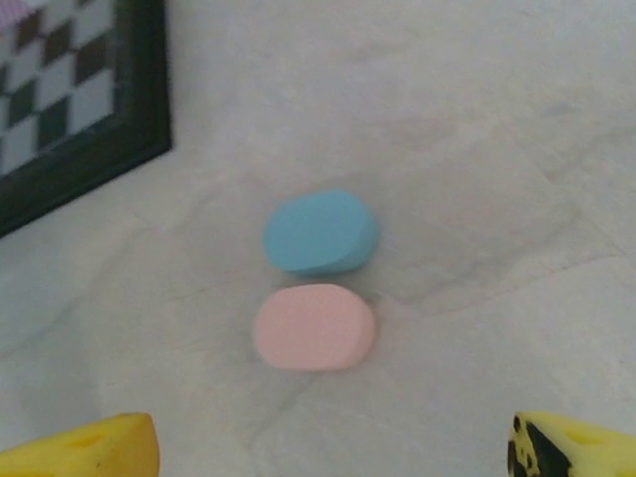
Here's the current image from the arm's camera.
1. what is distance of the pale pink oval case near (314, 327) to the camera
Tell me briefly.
It's about 24.1cm away.
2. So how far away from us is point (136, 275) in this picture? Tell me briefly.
Approximately 34.6cm.
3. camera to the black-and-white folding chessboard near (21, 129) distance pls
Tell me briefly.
Around 39.6cm.
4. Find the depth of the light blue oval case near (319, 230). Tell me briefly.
That's 25.7cm.
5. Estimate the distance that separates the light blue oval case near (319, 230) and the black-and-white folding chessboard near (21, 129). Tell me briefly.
About 28.2cm.
